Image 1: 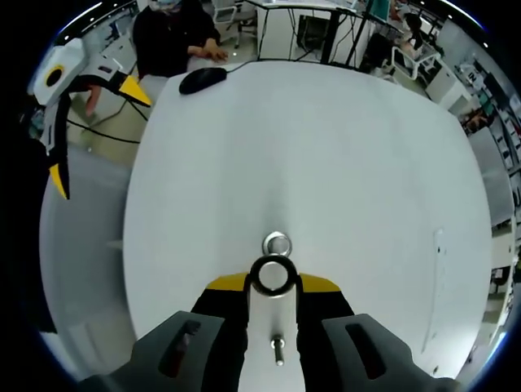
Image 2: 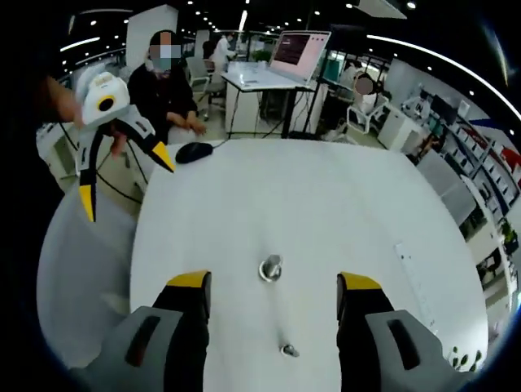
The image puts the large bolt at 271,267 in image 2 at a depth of 0.233 m.
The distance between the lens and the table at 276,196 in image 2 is 0.375 m.
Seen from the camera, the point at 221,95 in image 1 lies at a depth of 0.287 m.
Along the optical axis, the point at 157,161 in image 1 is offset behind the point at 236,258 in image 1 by 0.040 m.
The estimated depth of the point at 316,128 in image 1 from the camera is 0.264 m.
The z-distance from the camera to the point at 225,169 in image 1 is 0.241 m.
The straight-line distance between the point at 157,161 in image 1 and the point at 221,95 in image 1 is 0.174 m.
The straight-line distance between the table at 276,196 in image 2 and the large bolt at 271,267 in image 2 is 0.176 m.
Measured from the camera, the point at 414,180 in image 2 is 0.562 m away.
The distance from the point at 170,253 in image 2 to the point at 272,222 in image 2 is 0.197 m.
